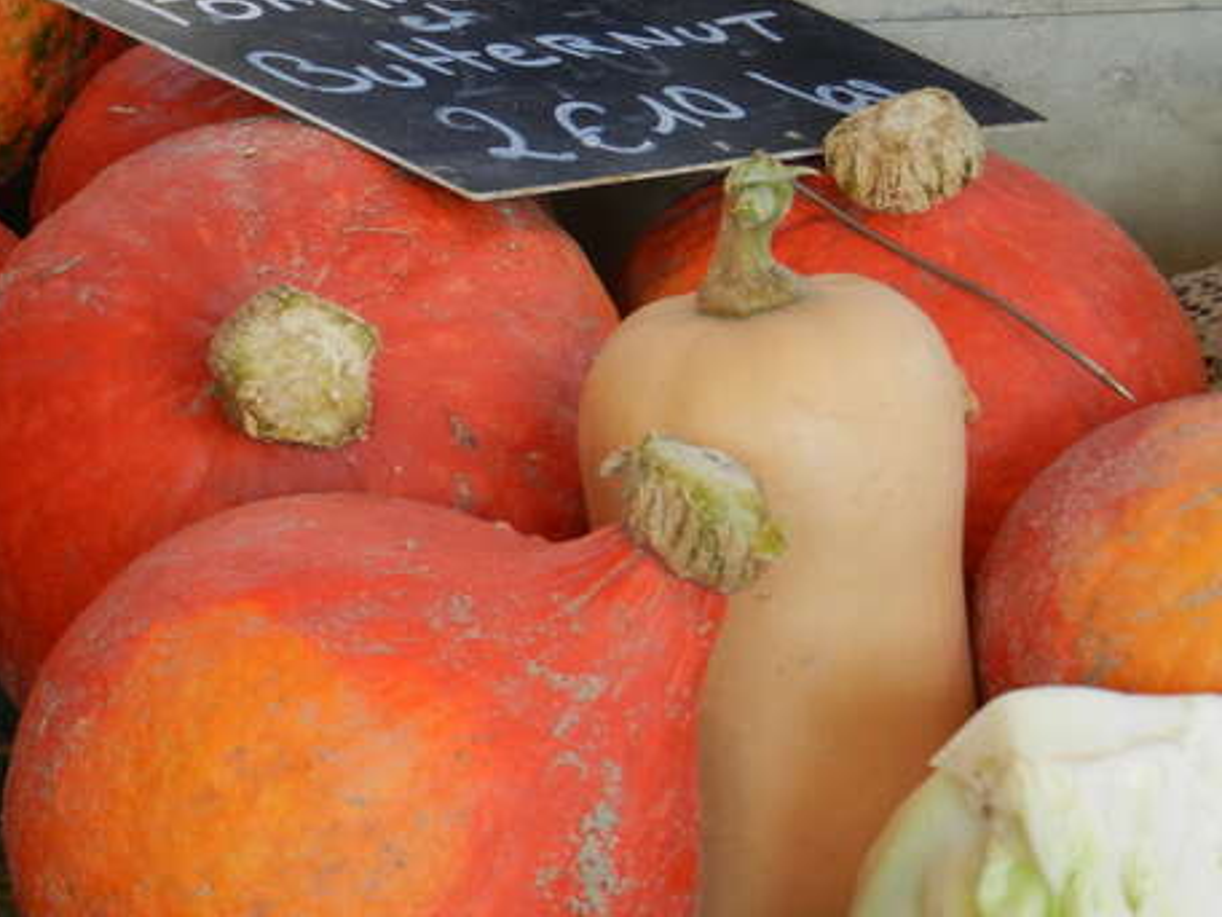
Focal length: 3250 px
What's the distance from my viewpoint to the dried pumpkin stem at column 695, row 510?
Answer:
Roughly 70.0 cm.
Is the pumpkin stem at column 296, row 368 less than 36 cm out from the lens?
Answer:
Nope.
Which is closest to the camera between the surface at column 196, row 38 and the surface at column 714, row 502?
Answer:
The surface at column 714, row 502.
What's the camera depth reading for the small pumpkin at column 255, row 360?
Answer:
Roughly 78.1 cm.
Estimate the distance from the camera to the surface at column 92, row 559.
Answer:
Roughly 81.4 cm.
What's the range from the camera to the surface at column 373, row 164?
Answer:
Roughly 87.4 cm.
